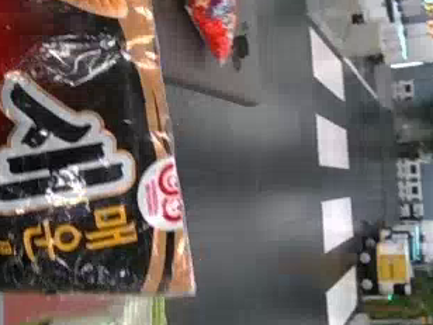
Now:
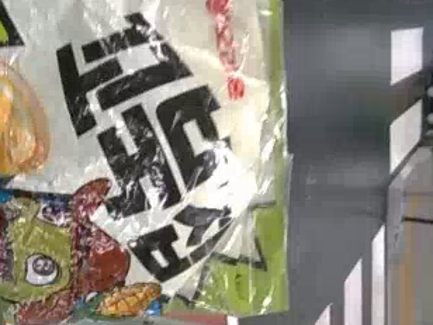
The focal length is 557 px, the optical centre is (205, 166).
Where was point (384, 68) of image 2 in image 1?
[317, 237]
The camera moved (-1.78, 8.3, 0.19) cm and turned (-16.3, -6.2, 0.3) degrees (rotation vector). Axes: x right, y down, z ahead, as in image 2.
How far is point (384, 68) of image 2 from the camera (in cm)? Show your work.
Match in image 1: (317, 237)
Lens distortion: small
Without the rotation = (317, 237) rotated by (16.3, 6.2, -0.3) degrees = (382, 76)
Disparity in y = 76 - 68 = 8 px, too small to triangulate
Estimated depth ≈ 521.3 cm
